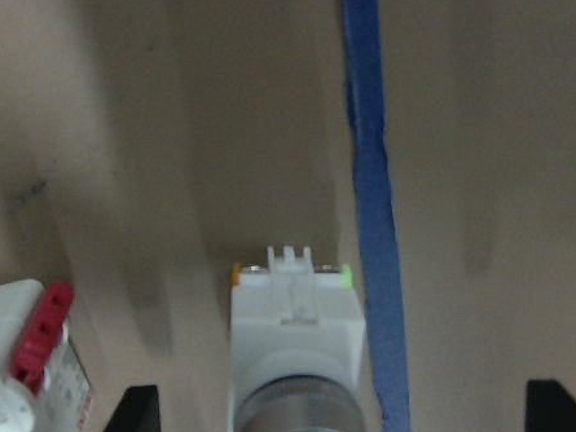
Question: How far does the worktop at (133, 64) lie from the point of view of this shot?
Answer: ~13.7 cm

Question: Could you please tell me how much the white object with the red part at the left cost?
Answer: Can't tell from the photo

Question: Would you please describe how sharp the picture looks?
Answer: Rather soft and slightly blurry

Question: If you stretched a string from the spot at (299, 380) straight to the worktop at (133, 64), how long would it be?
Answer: ~8.0 cm

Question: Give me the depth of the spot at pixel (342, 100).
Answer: ~14.5 cm

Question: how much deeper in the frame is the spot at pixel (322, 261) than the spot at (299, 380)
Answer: ~4.3 cm

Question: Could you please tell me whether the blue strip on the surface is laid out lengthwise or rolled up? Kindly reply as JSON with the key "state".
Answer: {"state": "laid out lengthwise"}

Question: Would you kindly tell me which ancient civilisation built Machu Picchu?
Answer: Machu Picchu was built by the Inca civilisation.

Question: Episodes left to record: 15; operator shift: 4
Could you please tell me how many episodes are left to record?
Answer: 15 episodes

